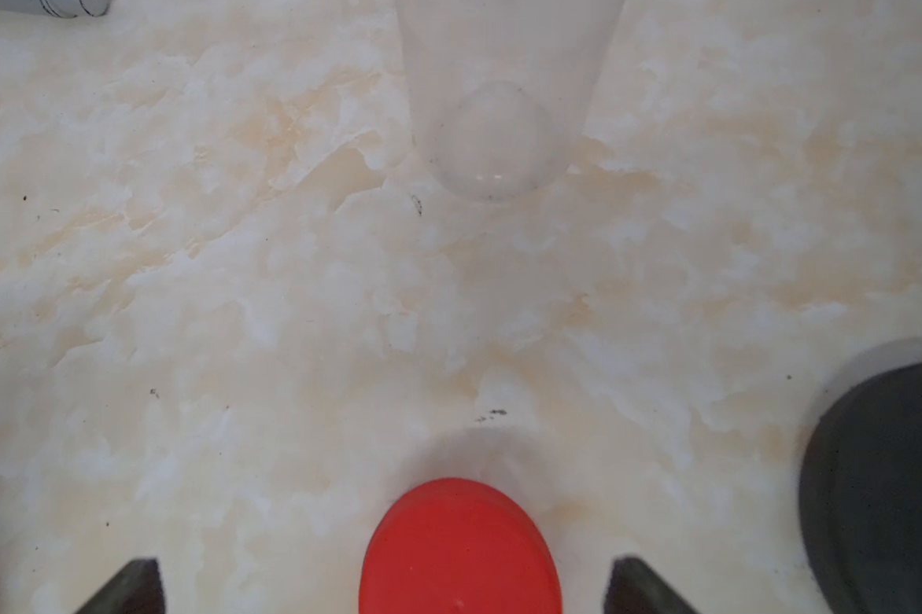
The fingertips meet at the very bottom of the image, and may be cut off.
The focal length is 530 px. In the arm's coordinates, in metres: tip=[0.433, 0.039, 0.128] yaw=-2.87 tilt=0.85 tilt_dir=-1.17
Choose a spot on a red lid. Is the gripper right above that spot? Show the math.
Red lid: pixel (460, 597)
Where the gripper would land: (423, 564)
Gap right in the image ~ 0.012 m
Gap up in the image ~ -0.009 m
Image right, in the arm's axes = (cos(yaw), sin(yaw)) = (cos(-2.87), sin(-2.87)) = (-0.963, -0.268)
Image up, in the arm's axes = (-sin(yaw), cos(yaw)) = (0.268, -0.963)
Move = gap right * image right + gap up * image up = 0.012 * (-0.963, -0.268) + (-0.009) * (0.268, -0.963) = (-0.014, 0.005) m
Goal = tip + move = (0.433, 0.039) + (-0.014, 0.005) = (0.419, 0.044) m
Distance to move = sqrt((-0.014)**2 + 0.005**2) = 0.015 m
Lined up (within 0.02 m)? 0.015 < 0.02, so yes
